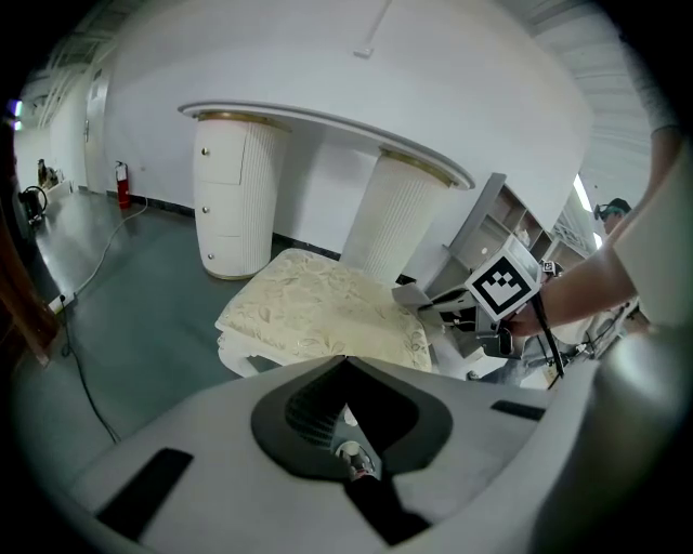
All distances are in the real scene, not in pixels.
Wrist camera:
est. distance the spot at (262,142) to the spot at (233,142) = 10.5 cm
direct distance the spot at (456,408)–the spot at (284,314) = 22.2 cm
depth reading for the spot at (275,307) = 22.8 cm
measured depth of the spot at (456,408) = 4.7 cm
